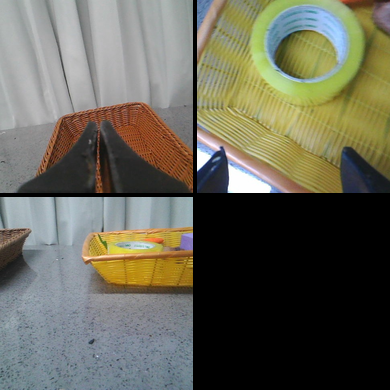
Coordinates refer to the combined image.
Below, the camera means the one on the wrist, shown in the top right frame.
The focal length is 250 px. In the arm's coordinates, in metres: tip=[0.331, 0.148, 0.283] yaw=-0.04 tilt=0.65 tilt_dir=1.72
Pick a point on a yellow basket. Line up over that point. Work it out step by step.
Yellow basket: pixel (244, 135)
Spot straight below the gripper: (299, 167)
Gap right in the image ≈ -0.053 m
Gap up in the image ≈ 0.033 m
Image right, in the arm's axes = (cos(yaw), sin(yaw)) = (cos(-0.04), sin(-0.04)) = (0.999, -0.040)
Image up, in the arm's axes = (-sin(yaw), cos(yaw)) = (0.040, 0.999)
Move = gap right × image right + gap up × image up = -0.053 × (0.999, -0.040) + 0.033 × (0.040, 0.999) = (-0.052, 0.035) m
New position = tip + move = (0.331, 0.148) + (-0.052, 0.035) = (0.279, 0.183) m
Distance to move = √((-0.052)² + 0.035²) = 0.063 m
Already lined up (within 0.02 m)? 0.063 ≥ 0.02, so no
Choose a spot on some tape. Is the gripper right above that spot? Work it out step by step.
Tape: pixel (308, 46)
Spot straight below the gripper: (299, 167)
Gap right in the image ≈ 0.014 m
Gap up in the image ≈ 0.142 m
Image right, in the arm's axes = (cos(yaw), sin(yaw)) = (cos(-0.04), sin(-0.04)) = (0.999, -0.040)
Image up, in the arm's axes = (-sin(yaw), cos(yaw)) = (0.040, 0.999)
Move = gap right × image right + gap up × image up = 0.014 × (0.999, -0.040) + 0.142 × (0.040, 0.999) = (0.020, 0.141) m
New position = tip + move = (0.331, 0.148) + (0.020, 0.141) = (0.351, 0.289) m
Distance to move = √(0.020² + 0.141²) = 0.142 m
Lined up (within 0.02 m)? 0.142 ≥ 0.02, so no
